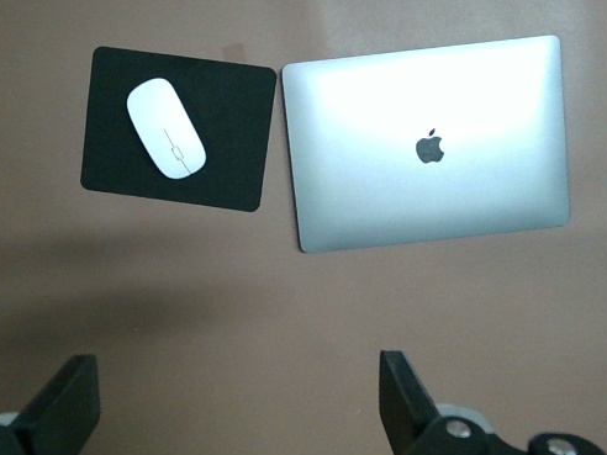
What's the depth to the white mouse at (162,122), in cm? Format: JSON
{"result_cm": 51.2}

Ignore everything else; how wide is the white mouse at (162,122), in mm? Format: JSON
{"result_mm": 54}

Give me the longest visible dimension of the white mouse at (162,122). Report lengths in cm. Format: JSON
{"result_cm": 11.2}

